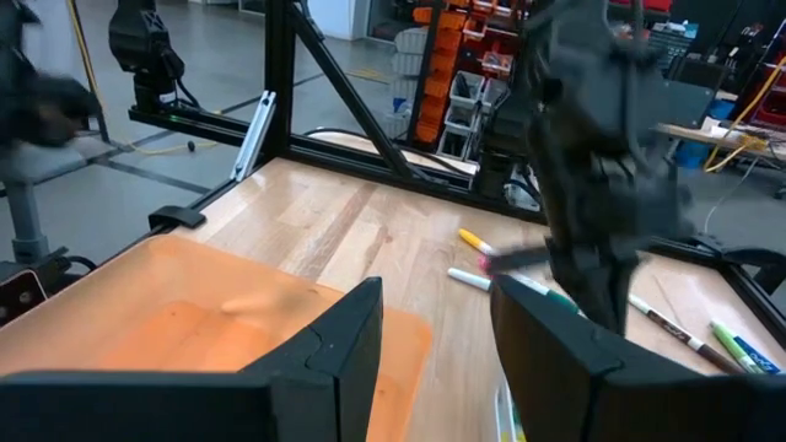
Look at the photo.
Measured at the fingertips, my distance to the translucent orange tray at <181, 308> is 33.0 cm.
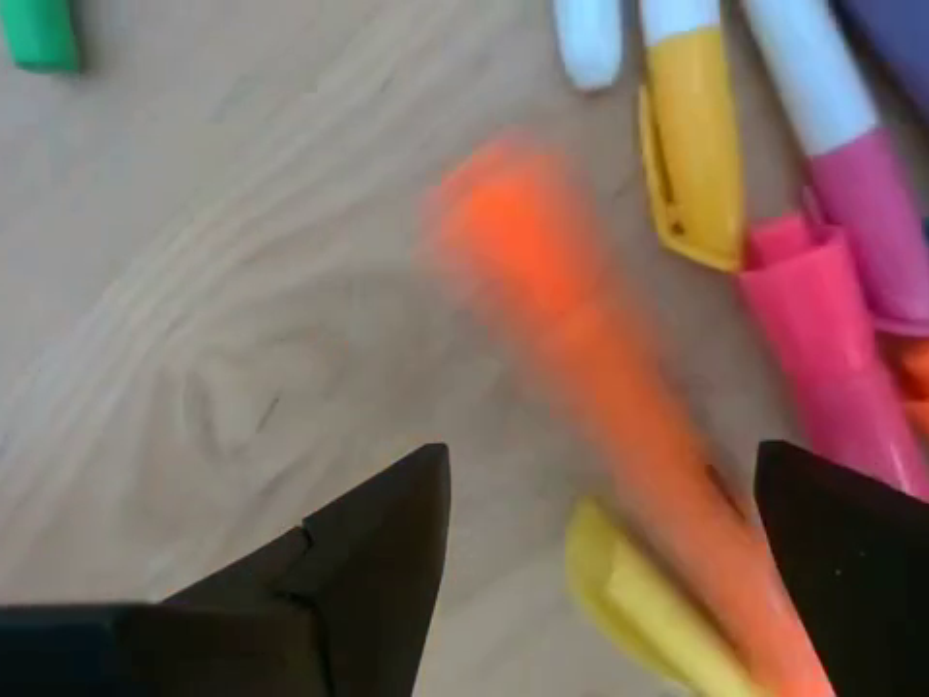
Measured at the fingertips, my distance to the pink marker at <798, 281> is 4.5 cm.
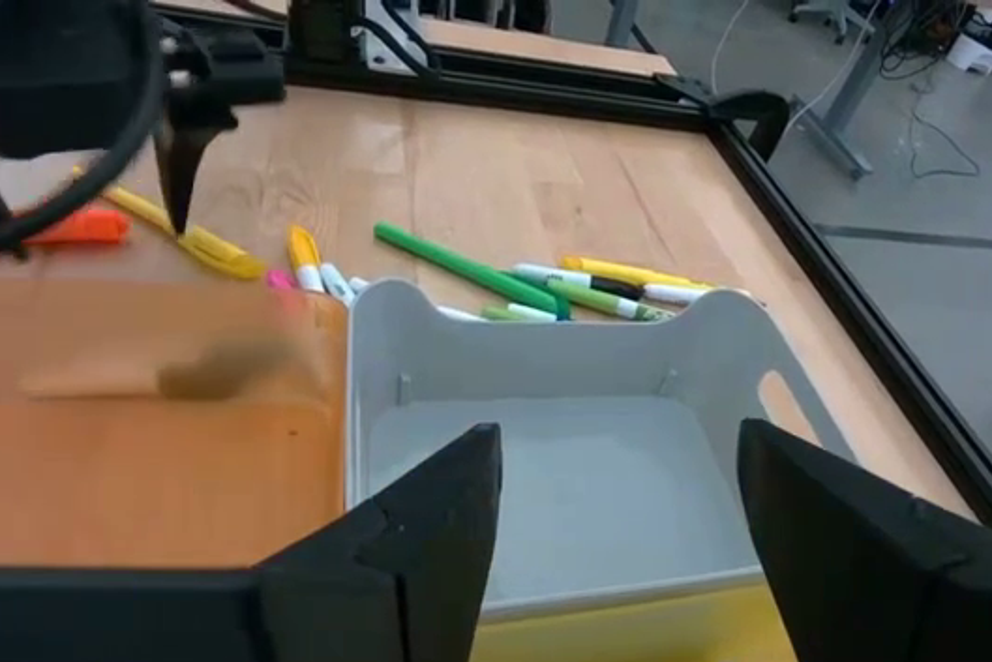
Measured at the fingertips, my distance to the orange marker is 35.5 cm.
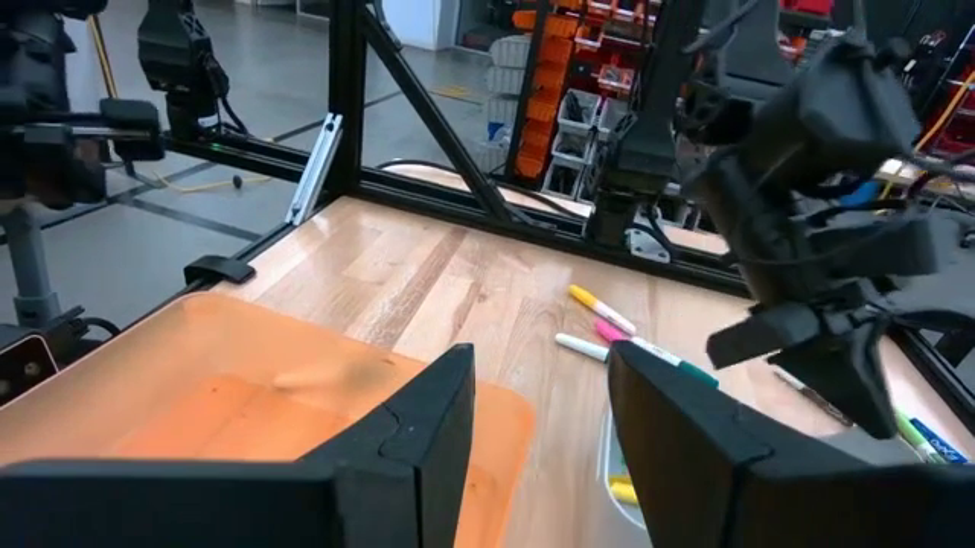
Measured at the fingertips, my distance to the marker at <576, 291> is 44.3 cm.
